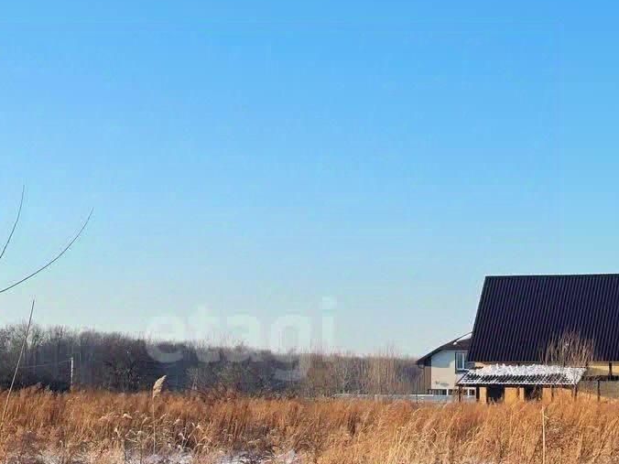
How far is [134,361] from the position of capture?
39307 mm

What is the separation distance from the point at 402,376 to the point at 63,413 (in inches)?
1927

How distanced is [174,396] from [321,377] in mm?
19126

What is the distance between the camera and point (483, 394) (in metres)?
30.0

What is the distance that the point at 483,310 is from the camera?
110 ft

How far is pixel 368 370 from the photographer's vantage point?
53.0 m

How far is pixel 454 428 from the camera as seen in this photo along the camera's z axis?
1209 cm

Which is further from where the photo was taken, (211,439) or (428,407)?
(428,407)

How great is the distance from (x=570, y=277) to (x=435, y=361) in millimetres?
20074

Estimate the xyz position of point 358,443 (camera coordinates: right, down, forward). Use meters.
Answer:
(0.44, 1.92, 9.00)

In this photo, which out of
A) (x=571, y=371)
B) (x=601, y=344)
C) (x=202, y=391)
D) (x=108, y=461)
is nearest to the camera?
(x=108, y=461)

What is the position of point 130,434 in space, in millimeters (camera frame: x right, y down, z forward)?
(-1687, 1906, 9218)

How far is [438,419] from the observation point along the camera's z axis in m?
12.5

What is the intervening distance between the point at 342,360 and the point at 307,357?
226 inches

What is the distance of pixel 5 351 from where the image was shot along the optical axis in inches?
366

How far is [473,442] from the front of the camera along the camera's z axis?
9846mm

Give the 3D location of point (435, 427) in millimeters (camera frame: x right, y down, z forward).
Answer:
(1444, 2259, 11528)

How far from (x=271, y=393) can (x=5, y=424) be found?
10.1 metres

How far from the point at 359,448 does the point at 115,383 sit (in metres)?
29.8

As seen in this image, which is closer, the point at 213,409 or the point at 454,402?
the point at 213,409

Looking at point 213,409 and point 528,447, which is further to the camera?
point 213,409

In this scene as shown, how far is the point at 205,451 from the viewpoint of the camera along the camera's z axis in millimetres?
9510

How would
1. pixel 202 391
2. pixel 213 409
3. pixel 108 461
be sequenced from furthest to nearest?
1. pixel 202 391
2. pixel 213 409
3. pixel 108 461
